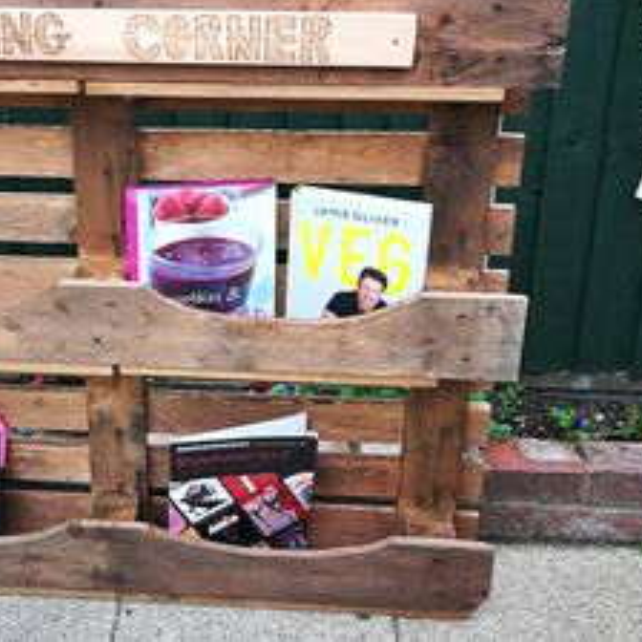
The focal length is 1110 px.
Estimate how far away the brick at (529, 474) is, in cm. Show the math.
Opposite edges: (489, 470), (586, 473)
Physical size ~ 27.7 cm
Size in the image = sqrt((586 - 489)**2 + (473 - 470)**2) = 97 px
Depth = focal length * physical size / size in the image = 1110 * 27.7 / 97 = 317.0 cm
